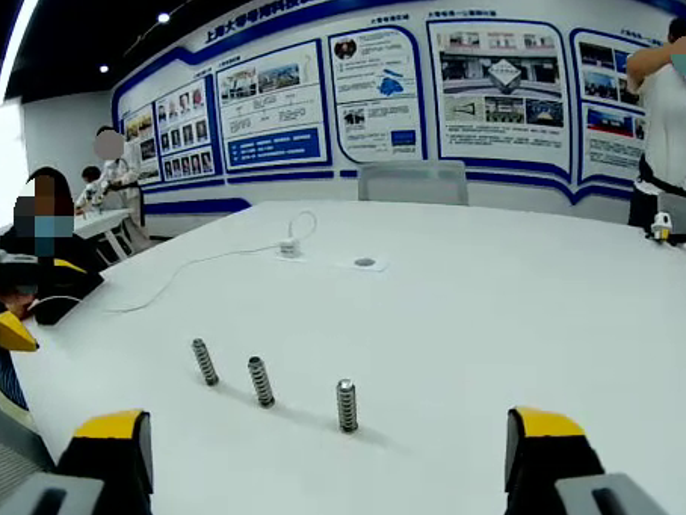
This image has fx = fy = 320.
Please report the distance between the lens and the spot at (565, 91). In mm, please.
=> Roughly 1495 mm from the viewpoint.
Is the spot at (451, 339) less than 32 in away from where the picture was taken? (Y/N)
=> Y.
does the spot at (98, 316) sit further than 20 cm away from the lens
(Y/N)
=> Y.
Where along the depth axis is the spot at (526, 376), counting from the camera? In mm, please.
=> 288 mm, roughly.
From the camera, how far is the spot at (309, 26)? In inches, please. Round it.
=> Maybe 80 in.
